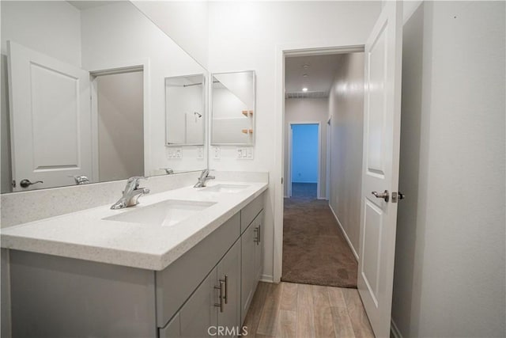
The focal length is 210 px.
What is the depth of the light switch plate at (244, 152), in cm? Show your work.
Edge pixels: (236, 153), (253, 153)
Actual size ≈ 15.9 cm
Apparent size = 253 - 236 = 17 px
Distance = focal length * actual size / apparent size = 210 * 15.9 / 17 = 196.4 cm
